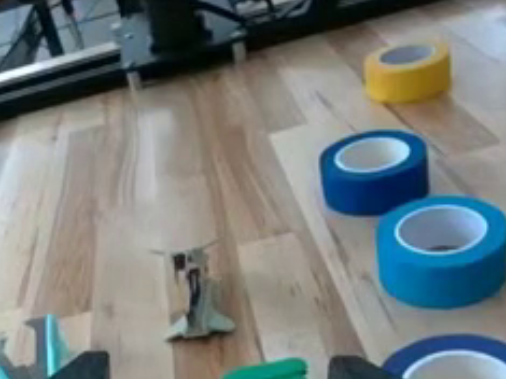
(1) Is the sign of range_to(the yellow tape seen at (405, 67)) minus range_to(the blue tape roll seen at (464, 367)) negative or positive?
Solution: positive
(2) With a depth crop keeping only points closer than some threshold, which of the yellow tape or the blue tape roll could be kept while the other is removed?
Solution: the blue tape roll
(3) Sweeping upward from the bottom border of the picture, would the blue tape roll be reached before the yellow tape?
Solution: yes
